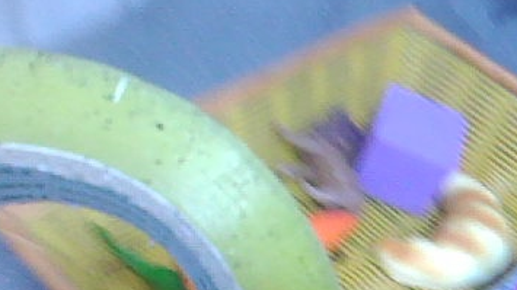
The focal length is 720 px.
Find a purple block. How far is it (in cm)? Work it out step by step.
Location: (415, 140)
Edge pixels: (390, 202), (434, 101)
Apparent size = sqrt((434 - 390)^2 + (202 - 101)^2) = 110 px
Real size: about 8.1 cm
Depth = focal length * real size / apparent size = 720 * 8.1 / 110 = 53.0 cm
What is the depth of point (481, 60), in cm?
55.5
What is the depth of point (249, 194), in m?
0.11
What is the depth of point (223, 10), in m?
0.65
